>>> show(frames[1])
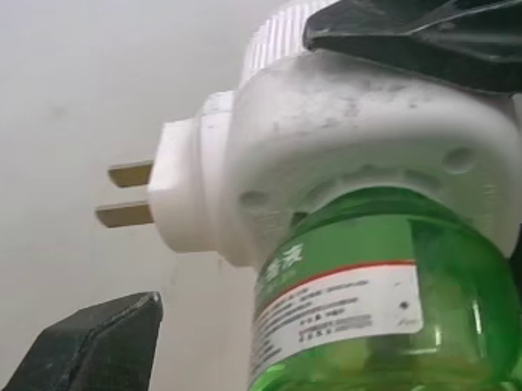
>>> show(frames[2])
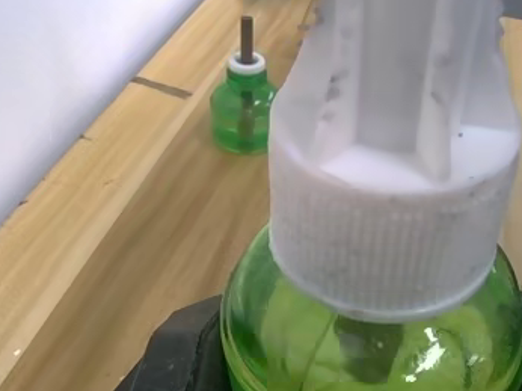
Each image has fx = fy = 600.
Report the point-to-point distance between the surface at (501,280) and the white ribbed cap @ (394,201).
27 millimeters
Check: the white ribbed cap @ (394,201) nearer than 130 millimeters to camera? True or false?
true
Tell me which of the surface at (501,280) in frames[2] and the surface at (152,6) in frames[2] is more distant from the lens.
the surface at (152,6) in frames[2]
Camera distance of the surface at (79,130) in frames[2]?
389 millimeters
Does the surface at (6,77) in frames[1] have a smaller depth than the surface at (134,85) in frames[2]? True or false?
true
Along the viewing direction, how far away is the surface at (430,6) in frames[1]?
93 millimeters
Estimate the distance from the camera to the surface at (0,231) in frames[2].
313 millimeters
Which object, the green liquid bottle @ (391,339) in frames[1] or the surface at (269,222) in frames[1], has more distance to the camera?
the surface at (269,222) in frames[1]
